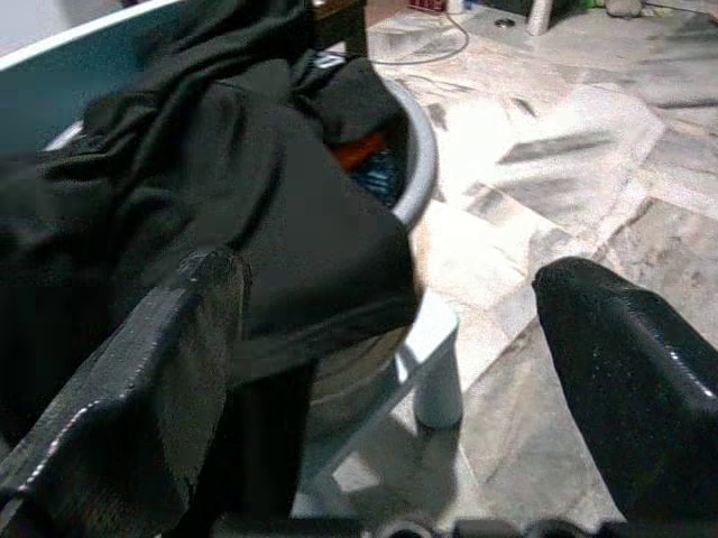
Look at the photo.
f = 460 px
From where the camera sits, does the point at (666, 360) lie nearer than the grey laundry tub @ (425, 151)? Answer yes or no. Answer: yes
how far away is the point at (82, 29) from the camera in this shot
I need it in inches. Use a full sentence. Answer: The point at (82, 29) sits 15.8 in from the camera.
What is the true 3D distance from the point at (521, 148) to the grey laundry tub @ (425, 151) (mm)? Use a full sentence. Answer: A string stretched from the point at (521, 148) to the grey laundry tub @ (425, 151) would measure 971 mm.
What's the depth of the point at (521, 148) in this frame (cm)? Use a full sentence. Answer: Looking through the camera, the point at (521, 148) is about 118.6 cm away.
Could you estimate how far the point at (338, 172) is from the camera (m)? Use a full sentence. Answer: The point at (338, 172) lies at roughly 0.291 m from the camera.
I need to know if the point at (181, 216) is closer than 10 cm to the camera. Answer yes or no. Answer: no
